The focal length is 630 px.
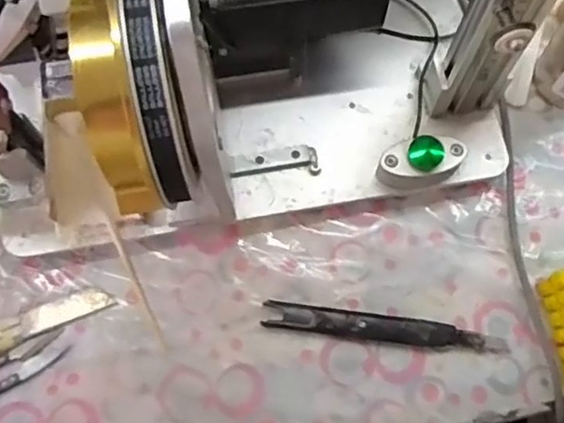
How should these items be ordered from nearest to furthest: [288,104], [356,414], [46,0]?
1. [46,0]
2. [356,414]
3. [288,104]

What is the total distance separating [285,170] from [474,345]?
0.17 meters

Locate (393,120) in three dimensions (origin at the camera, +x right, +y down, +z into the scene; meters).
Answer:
(0.080, -0.065, 0.447)

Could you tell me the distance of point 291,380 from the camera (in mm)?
413

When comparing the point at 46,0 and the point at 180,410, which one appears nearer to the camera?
the point at 46,0

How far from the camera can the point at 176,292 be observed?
17.23 inches

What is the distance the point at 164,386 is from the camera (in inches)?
16.32

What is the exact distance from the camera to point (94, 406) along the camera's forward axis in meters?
0.41

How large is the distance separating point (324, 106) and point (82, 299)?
0.21m

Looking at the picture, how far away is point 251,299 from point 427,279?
4.85 inches

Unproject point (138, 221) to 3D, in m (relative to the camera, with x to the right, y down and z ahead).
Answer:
(-0.095, 0.006, 0.425)

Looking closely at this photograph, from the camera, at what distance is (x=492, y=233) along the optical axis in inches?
17.45

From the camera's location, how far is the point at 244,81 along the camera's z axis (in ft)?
1.47

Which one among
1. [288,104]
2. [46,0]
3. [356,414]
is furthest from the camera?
[288,104]

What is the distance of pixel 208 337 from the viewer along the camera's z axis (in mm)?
436

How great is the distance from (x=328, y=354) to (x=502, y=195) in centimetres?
17.0

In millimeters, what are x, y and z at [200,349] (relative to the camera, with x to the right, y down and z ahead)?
(-55, 94, 435)

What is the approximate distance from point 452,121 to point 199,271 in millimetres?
208

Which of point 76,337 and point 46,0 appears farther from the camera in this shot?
point 76,337

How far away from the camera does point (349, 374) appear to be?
1.366 feet

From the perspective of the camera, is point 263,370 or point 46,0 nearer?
point 46,0

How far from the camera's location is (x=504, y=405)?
404 millimetres

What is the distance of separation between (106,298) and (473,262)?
0.834ft
